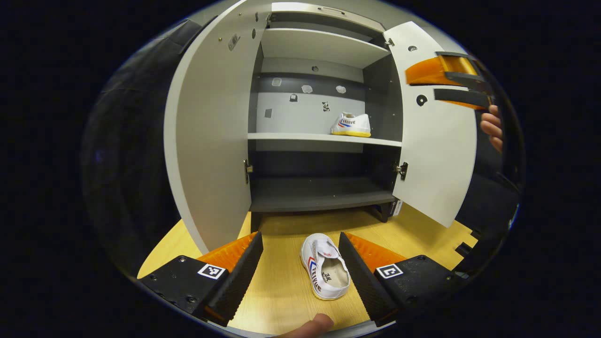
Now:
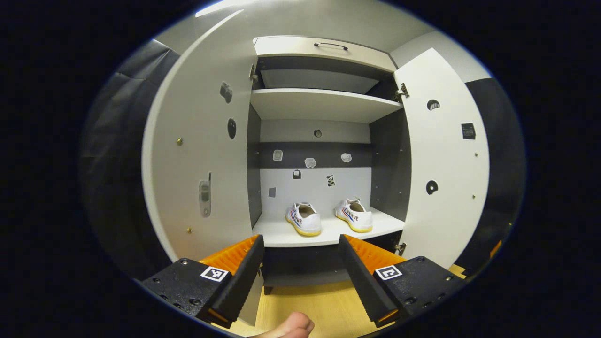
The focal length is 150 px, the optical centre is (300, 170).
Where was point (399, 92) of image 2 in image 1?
[387, 43]
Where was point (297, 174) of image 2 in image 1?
[294, 98]
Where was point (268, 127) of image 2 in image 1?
[269, 62]
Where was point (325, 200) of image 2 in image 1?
[321, 122]
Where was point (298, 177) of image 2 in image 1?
[294, 100]
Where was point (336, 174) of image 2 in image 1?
[331, 102]
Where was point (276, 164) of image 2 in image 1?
[275, 89]
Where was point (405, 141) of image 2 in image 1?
[393, 74]
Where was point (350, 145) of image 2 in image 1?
[345, 81]
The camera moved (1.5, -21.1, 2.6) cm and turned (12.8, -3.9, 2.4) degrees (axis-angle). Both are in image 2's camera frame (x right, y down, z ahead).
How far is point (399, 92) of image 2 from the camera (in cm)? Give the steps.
In image 1: (387, 43)
Lens distortion: too large to triangulate
Depth by eye: about 33.7 cm
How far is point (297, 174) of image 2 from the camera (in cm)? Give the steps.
In image 1: (294, 98)
Lens distortion: too large to triangulate
Depth by eye: about 57.0 cm
